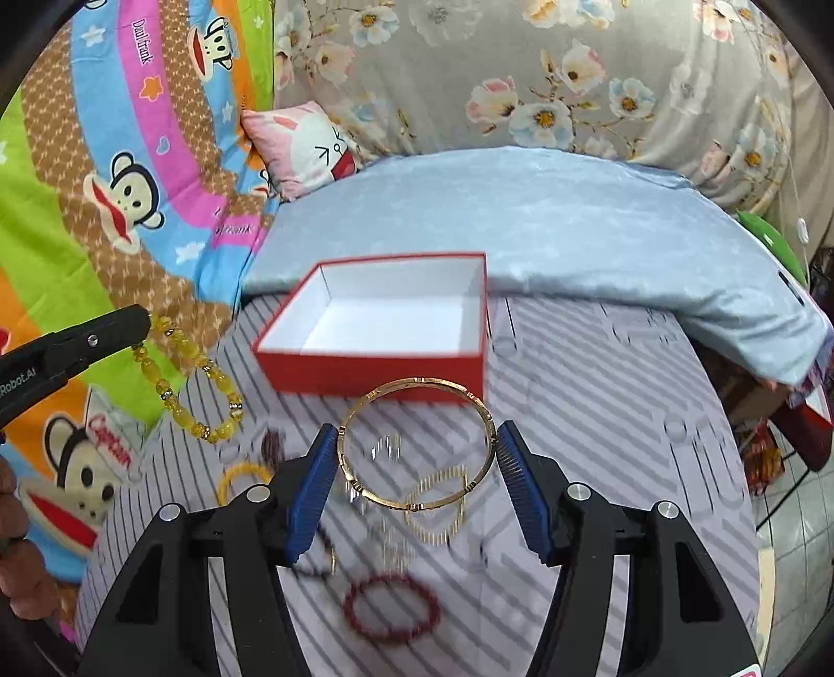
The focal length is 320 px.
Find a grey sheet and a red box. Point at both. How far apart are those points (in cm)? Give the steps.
Grey sheet: pixel (606, 389), depth ≈ 28.1 cm
Red box: pixel (360, 325), depth ≈ 41.0 cm
Difference in the image plane ≈ 27.0 cm
Depth difference = 41.0 - 28.1 = 12.9 cm
Total distance = sqrt(difference in the image plane^2 + depth difference^2) = sqrt(27.0^2 + 12.9^2) = 29.9 cm
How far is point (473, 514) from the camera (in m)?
0.22
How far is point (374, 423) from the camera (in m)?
0.29
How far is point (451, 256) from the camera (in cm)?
39.1
